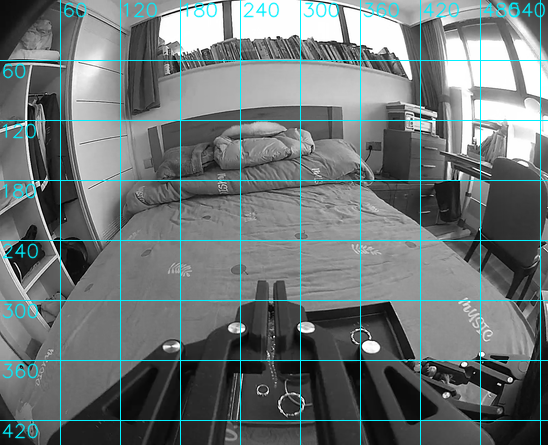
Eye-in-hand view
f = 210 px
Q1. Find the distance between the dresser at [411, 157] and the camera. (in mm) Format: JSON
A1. {"answer_mm": 1300}

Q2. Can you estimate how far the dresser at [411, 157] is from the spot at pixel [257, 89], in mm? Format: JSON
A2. {"answer_mm": 1304}

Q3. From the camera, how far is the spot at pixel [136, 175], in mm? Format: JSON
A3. {"answer_mm": 1528}

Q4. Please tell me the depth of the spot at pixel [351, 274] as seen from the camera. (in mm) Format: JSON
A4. {"answer_mm": 510}

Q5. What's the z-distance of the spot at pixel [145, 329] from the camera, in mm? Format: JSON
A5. {"answer_mm": 372}

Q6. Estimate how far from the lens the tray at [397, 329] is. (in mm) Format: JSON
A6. {"answer_mm": 315}

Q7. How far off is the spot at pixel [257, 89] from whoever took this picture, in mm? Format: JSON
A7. {"answer_mm": 1348}

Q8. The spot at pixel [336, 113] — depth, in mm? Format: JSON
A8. {"answer_mm": 1414}

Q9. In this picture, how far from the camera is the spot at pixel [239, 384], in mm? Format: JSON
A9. {"answer_mm": 270}

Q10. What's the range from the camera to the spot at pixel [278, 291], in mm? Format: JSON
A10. {"answer_mm": 110}

